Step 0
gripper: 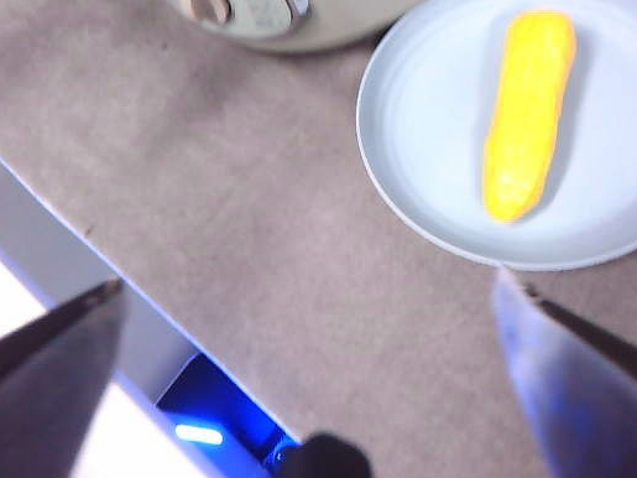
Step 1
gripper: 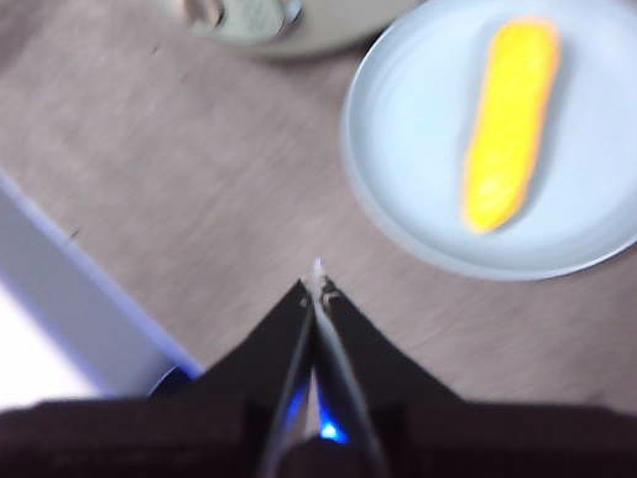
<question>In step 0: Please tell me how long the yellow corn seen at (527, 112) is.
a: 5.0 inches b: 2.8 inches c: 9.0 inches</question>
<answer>a</answer>
